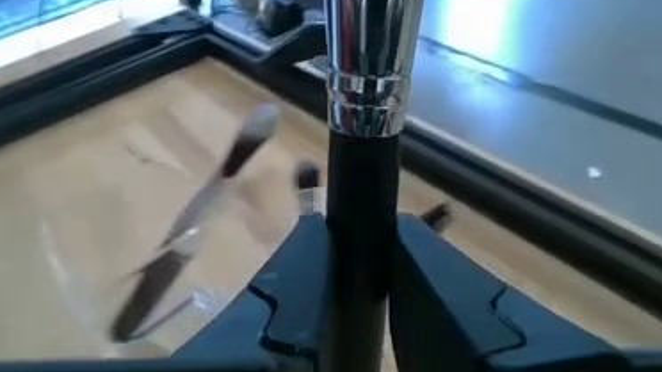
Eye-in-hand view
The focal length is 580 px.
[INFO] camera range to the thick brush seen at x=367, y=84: 8 cm
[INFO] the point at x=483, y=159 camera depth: 32 cm
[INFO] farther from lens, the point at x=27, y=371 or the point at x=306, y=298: the point at x=306, y=298
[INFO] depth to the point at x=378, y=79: 8 cm
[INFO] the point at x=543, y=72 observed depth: 206 cm
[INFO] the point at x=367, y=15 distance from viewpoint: 8 cm
